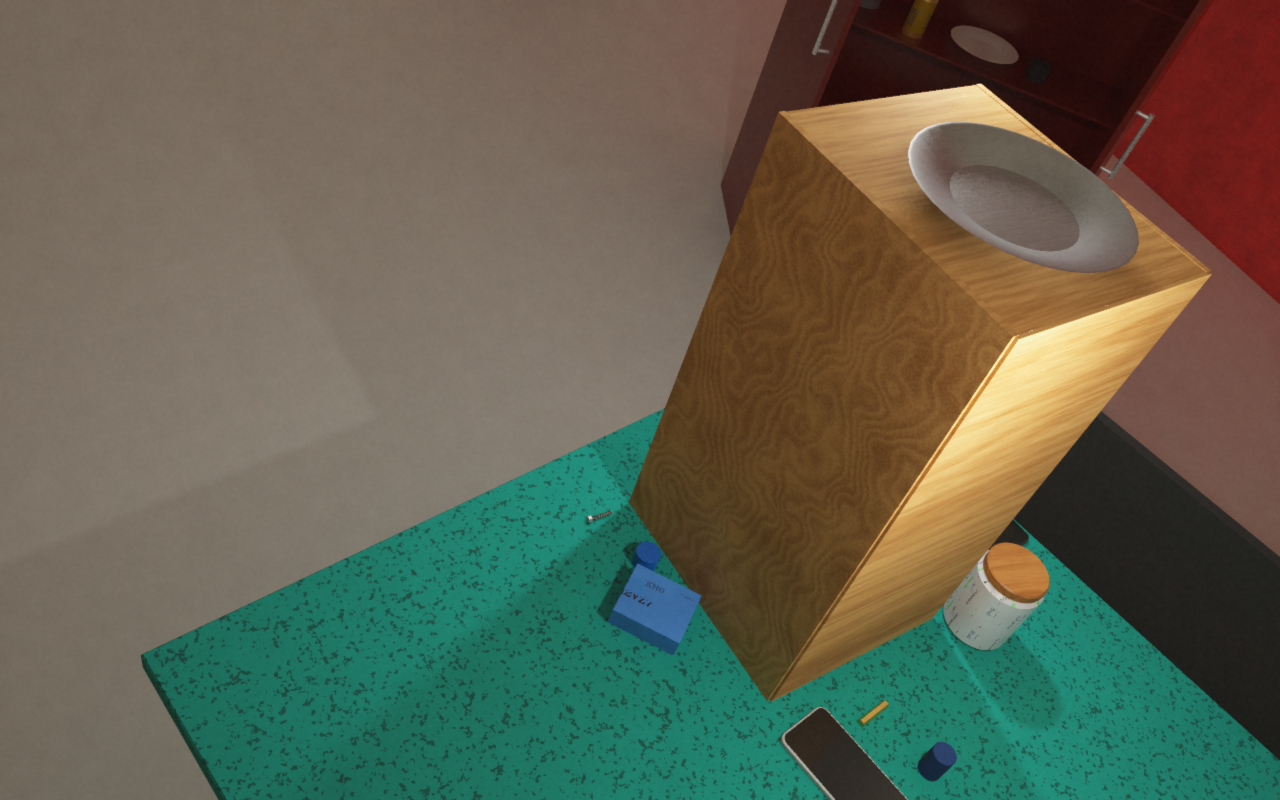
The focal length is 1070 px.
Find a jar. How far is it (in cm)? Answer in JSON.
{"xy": [997, 596], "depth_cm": 128.4}
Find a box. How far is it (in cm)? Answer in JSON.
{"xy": [654, 609], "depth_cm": 124.2}
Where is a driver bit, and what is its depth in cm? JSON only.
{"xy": [873, 713], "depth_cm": 124.2}
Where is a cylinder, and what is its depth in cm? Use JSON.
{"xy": [937, 761], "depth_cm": 118.3}
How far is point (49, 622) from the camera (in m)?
1.748
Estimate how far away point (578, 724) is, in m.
1.152
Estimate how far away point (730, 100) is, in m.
3.480
